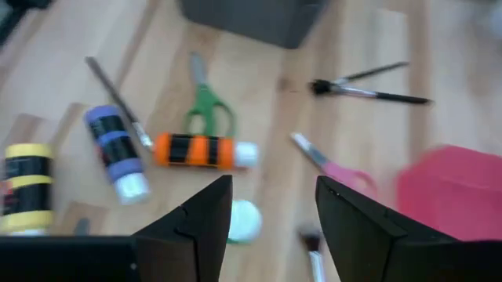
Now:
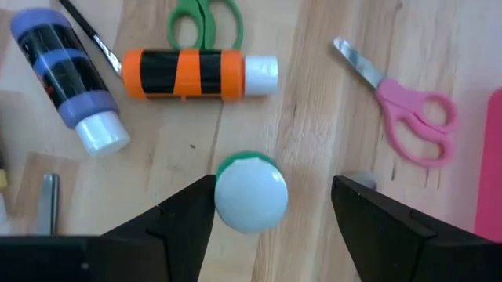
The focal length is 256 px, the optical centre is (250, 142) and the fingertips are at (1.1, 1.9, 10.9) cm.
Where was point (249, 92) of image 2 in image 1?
[236, 164]
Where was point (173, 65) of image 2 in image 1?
[186, 144]
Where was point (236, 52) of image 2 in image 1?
[229, 139]
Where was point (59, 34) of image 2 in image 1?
[116, 121]
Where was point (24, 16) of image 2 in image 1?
[97, 109]
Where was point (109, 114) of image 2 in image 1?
[139, 174]
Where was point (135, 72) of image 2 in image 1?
[163, 148]
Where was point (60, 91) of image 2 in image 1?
[111, 157]
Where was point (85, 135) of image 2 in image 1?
[121, 187]
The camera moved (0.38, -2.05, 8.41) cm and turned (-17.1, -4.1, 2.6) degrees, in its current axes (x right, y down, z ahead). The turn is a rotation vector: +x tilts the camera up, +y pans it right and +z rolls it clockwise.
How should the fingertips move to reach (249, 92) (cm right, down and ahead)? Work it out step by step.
Same point in image 1: (236, 164)
Lens distortion: small
Corrected for the turn = (236, 164) rotated by (17.1, 4.1, -2.6) degrees = (254, 87)
Disparity in x = 254 - 249 = 5 px, too small to triangulate
Estimated depth ≈ 17.5 cm
Right of the camera = (x - centre x) * depth / focal length = (249 - 250) * 17.5 / 256 = -0.1 cm
Down from the camera = (y - centre y) * depth / focal length = (92 - 142) * 17.5 / 256 = -3.4 cm
Offset = (right, down, depth) - fingertips = (-0.1, -3.4, 17.5) - (1.1, 1.9, 10.9) = (-1.2, -5.3, 6.6) cm
Between the fingers? no
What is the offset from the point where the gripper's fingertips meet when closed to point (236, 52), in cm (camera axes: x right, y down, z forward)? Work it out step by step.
Same point in image 1: (229, 139)
Lens distortion: small
Corrected for the turn = (229, 139) rotated by (17.1, 4.1, -2.6) degrees = (245, 61)
Disparity in x = 245 - 236 = 9 px, too small to triangulate
Estimated depth ≈ 16.9 cm
Right of the camera = (x - centre x) * depth / focal length = (236 - 250) * 16.9 / 256 = -0.9 cm
Down from the camera = (y - centre y) * depth / focal length = (52 - 142) * 16.9 / 256 = -5.9 cm
Offset = (right, down, depth) - fingertips = (-0.9, -5.9, 16.9) - (1.1, 1.9, 10.9) = (-2.0, -7.8, 6.0) cm
Between the fingers? no
